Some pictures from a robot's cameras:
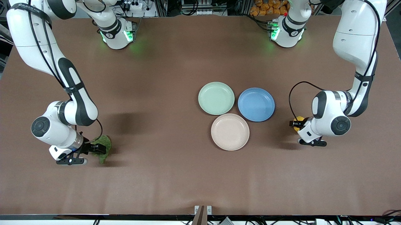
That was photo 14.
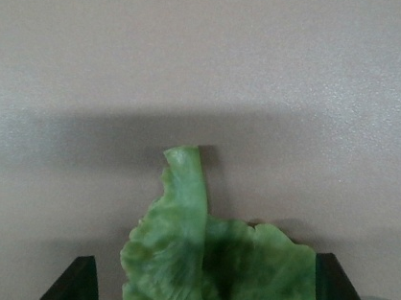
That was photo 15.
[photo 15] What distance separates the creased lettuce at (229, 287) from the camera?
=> 18.5 centimetres
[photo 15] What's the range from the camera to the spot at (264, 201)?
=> 18.3 centimetres
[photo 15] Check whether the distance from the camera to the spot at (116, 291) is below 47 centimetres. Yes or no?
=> yes
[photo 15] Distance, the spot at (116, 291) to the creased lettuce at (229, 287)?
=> 6.0 centimetres
